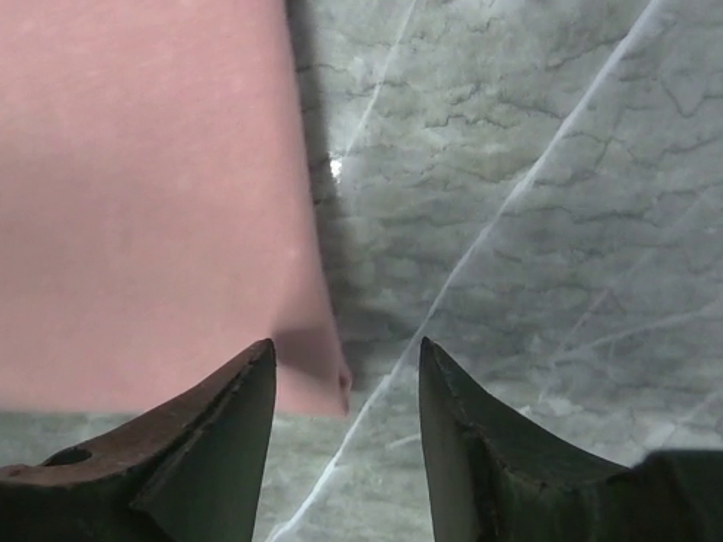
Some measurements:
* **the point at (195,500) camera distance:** 8.2 centimeters
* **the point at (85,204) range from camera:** 15.7 centimeters
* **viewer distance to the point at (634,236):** 13.4 centimeters
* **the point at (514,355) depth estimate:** 15.5 centimeters
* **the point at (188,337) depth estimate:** 17.0 centimeters
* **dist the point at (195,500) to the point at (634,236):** 11.1 centimeters
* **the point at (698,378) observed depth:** 14.6 centimeters
